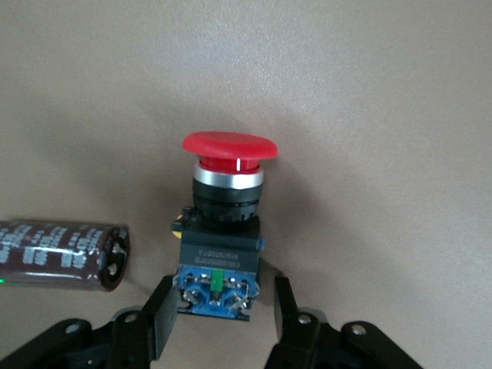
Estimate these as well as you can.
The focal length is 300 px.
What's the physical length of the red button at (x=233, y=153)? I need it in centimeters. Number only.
3.7
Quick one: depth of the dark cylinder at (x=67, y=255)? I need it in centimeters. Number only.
12.8
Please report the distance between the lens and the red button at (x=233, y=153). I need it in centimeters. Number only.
11.3
